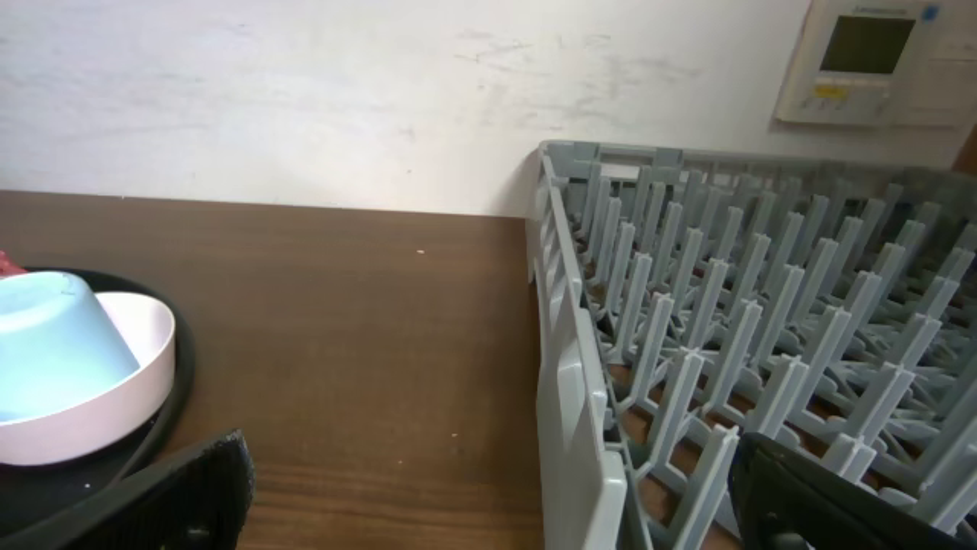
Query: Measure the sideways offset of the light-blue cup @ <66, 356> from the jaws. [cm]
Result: 22.6cm left
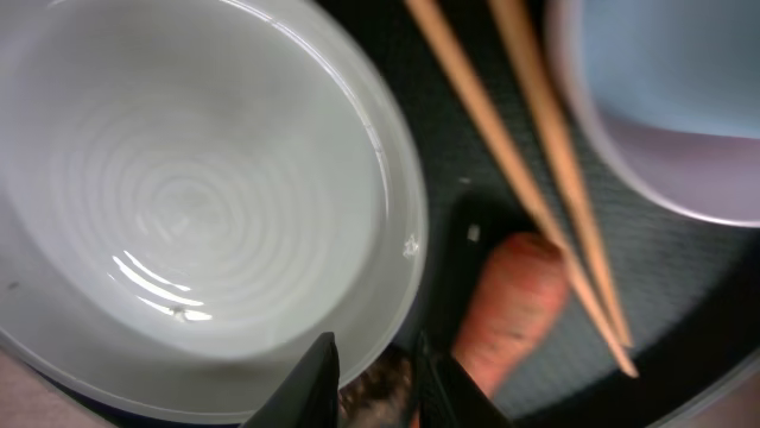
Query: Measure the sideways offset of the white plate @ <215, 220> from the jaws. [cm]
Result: 6.8cm left
